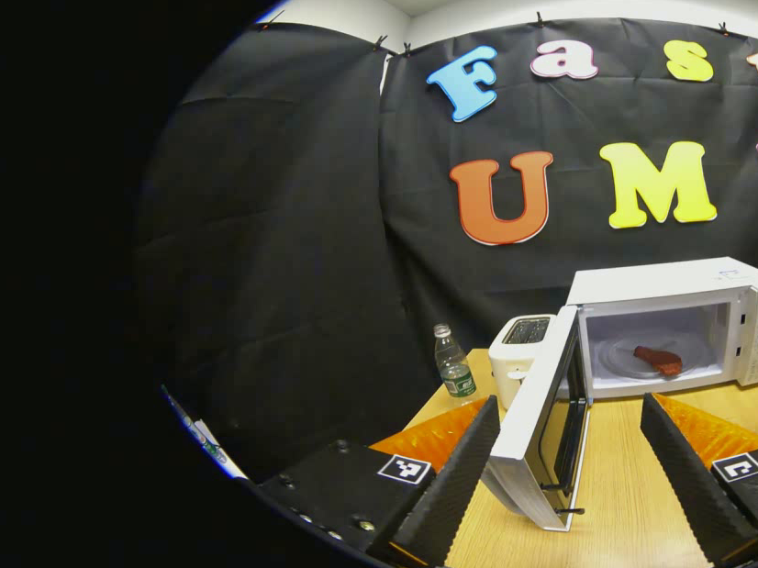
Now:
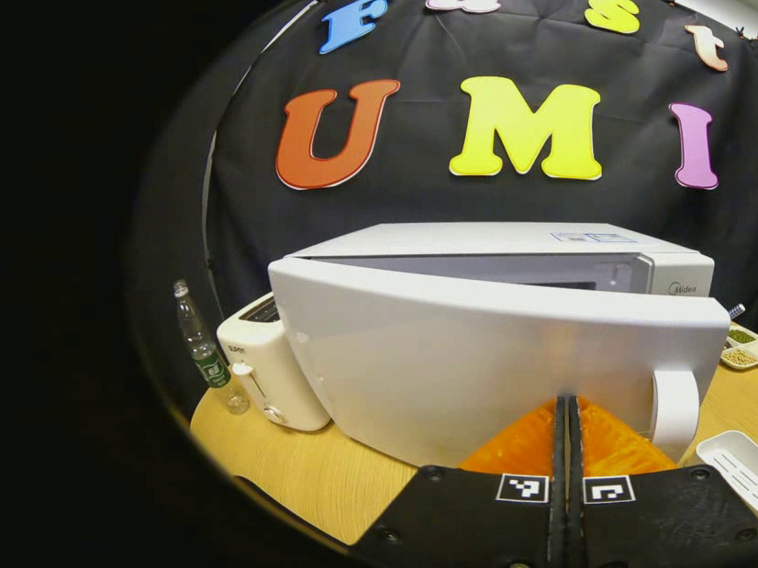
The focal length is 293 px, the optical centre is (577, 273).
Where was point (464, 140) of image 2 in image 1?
[616, 200]
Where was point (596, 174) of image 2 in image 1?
[713, 215]
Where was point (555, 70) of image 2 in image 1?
[664, 129]
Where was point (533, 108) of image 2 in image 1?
[658, 167]
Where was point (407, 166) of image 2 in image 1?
[575, 222]
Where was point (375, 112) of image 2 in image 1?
[541, 181]
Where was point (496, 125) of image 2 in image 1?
[635, 185]
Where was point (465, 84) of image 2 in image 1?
[603, 152]
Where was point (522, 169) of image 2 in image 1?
[661, 218]
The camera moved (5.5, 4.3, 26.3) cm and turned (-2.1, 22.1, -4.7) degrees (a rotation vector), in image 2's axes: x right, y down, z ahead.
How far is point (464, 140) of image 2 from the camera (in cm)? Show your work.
Match in image 1: (616, 200)
Lens distortion: too large to triangulate
Depth ≈ 52.2 cm
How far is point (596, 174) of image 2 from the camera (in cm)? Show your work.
Match in image 1: (713, 215)
Lens distortion: too large to triangulate
Depth ≈ 64.4 cm
